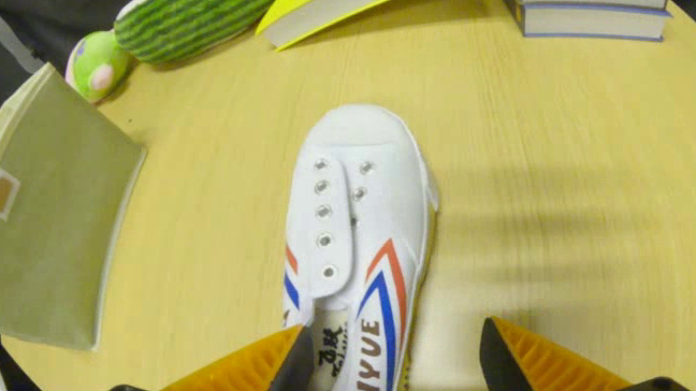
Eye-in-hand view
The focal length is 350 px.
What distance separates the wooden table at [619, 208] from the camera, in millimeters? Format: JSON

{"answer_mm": 171}

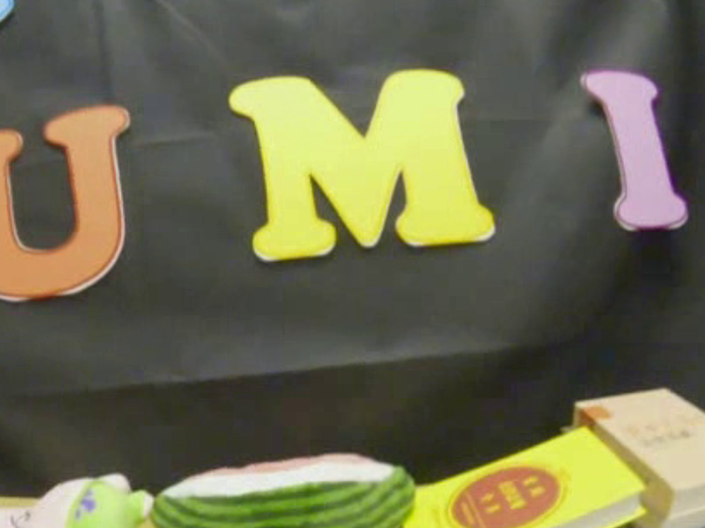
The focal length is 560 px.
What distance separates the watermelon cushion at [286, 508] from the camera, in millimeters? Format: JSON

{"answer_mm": 498}

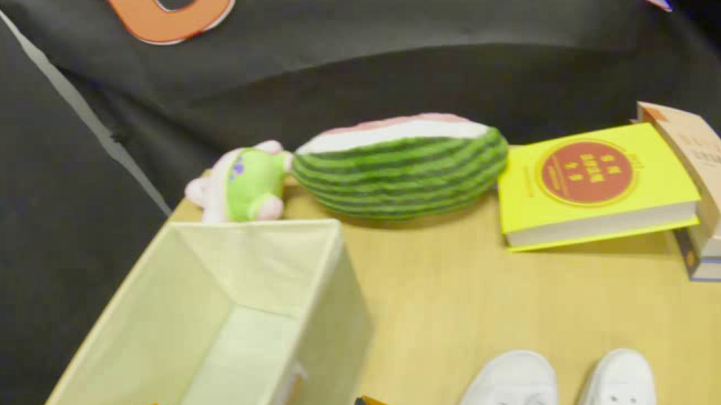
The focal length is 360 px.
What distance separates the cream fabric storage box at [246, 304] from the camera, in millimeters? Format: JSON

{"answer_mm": 411}

